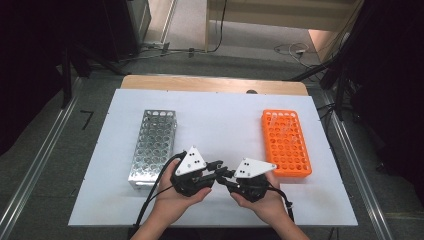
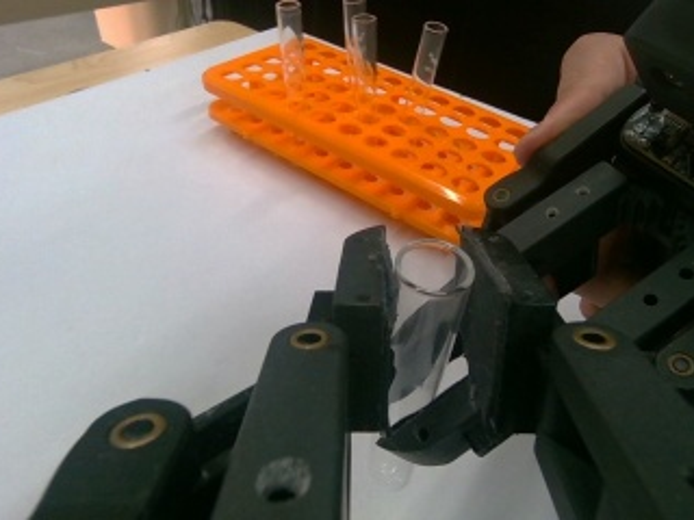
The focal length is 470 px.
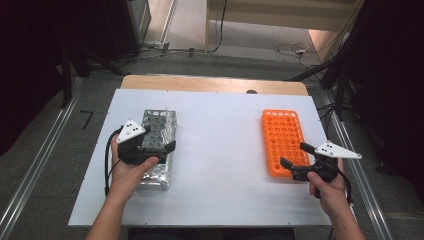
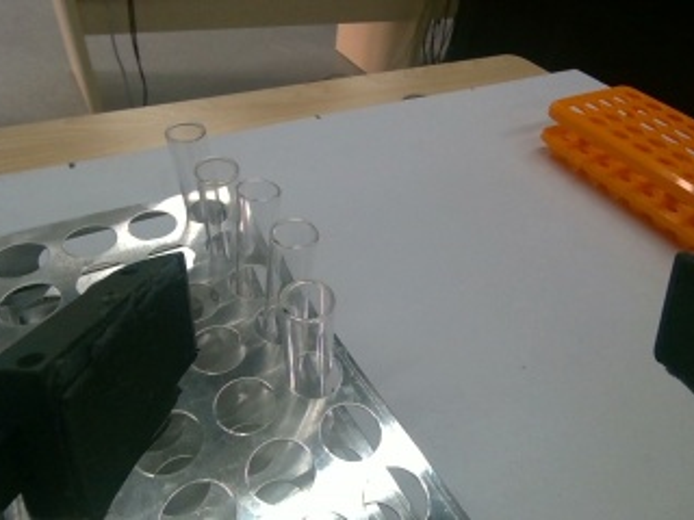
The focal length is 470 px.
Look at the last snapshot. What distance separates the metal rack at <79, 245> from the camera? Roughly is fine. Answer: 7 inches
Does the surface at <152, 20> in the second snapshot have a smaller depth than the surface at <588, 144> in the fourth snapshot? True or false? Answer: false
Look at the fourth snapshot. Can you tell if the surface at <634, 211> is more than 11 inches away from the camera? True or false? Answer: true
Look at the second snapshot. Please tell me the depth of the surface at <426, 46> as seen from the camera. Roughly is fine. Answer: 11 inches
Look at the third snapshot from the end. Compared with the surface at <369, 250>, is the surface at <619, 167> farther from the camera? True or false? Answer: true
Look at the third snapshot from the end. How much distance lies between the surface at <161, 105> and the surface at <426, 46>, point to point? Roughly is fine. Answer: 10 inches
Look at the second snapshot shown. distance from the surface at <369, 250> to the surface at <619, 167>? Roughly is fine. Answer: 3 inches
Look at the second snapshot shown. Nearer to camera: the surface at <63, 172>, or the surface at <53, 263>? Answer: the surface at <53, 263>
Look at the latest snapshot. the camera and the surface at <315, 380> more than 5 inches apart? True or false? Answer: true
